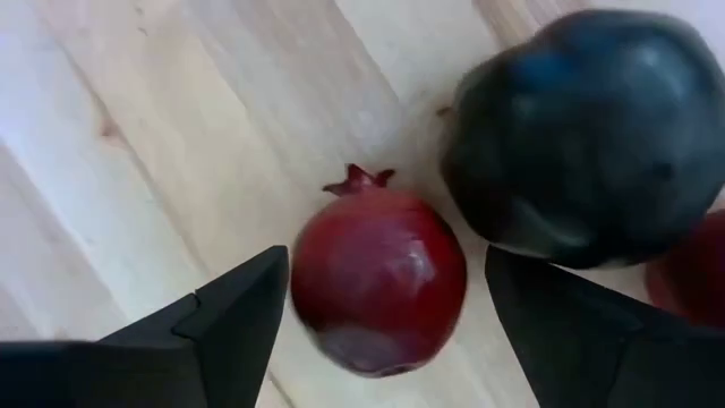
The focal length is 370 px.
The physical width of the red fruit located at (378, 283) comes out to 47 millimeters.
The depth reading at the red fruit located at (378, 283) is 87 millimeters.
